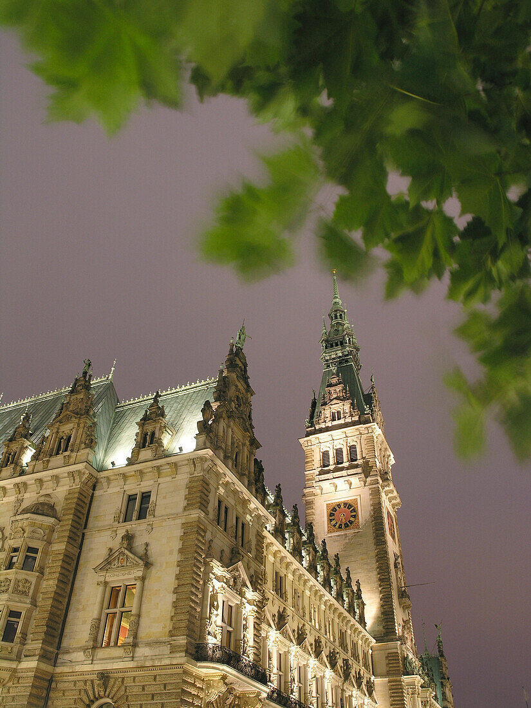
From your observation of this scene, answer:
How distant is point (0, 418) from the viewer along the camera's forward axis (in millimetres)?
36438

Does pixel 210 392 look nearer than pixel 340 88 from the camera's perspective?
No

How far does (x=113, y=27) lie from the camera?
1.71 meters

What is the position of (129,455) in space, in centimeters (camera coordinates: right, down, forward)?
(-717, 533, 2819)

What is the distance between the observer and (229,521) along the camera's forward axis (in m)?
26.7

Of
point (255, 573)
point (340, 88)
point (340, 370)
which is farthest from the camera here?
point (340, 370)

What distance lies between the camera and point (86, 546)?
2506cm

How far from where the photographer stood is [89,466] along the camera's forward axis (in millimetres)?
26469

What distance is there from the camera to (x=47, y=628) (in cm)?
2220

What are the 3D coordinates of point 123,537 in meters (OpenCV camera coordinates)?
(-6.38, 8.25, 24.16)

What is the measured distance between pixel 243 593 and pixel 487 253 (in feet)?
84.2

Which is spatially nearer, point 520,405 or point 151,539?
point 520,405

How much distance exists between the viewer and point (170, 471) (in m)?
25.4

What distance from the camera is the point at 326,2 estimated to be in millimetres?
2080

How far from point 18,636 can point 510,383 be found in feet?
83.0

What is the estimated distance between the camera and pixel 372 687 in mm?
43938

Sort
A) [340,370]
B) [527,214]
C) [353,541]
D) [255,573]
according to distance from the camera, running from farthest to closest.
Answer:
[340,370], [353,541], [255,573], [527,214]

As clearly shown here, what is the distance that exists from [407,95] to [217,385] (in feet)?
91.8

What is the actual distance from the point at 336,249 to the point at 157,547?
23.5 metres

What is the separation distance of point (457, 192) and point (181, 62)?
111 cm

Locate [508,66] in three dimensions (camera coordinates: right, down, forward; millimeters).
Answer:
(1029, -1218, 2273)

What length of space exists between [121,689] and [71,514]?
7.93 meters

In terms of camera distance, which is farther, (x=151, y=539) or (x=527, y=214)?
(x=151, y=539)
